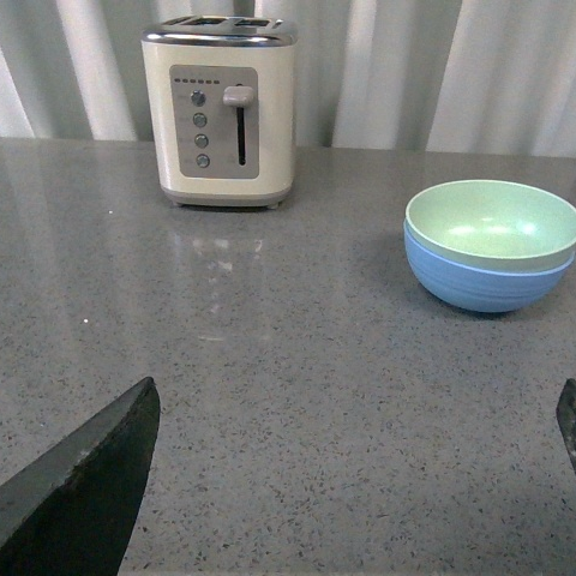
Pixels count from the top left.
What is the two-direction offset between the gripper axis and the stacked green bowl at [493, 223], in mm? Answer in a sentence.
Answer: The alignment correction needed for the stacked green bowl at [493, 223] in the end effector's frame is 163 millimetres right and 95 millimetres down.
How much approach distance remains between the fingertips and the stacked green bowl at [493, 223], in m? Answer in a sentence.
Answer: Counting only the direction the gripper points, the stacked green bowl at [493, 223] is ahead of the jaw tips by 0.34 metres.
